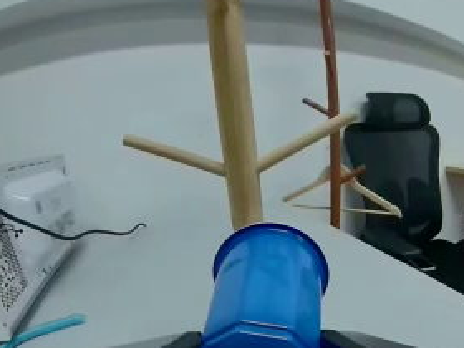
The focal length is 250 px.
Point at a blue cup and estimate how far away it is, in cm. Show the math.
Position in the image: (269, 270)
Endpoints: (210, 310), (320, 321)
Span in the image = √((320 - 210)² + (321 - 310)²) = 111 px
Actual span ≈ 4.5 cm
Depth = focal length × actual span / span in the image = 250 × 4.5 / 111 = 10.1 cm
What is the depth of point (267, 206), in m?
0.815
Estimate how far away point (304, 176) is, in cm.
103.3
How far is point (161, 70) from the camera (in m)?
0.747
